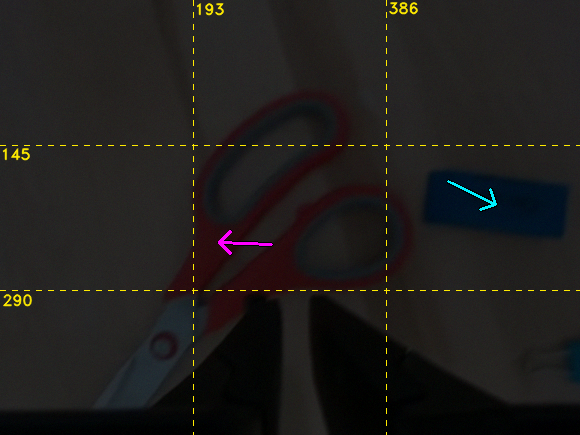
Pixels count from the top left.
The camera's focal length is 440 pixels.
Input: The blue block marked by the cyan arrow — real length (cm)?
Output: 5.1 centimetres
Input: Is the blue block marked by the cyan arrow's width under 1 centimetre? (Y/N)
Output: N
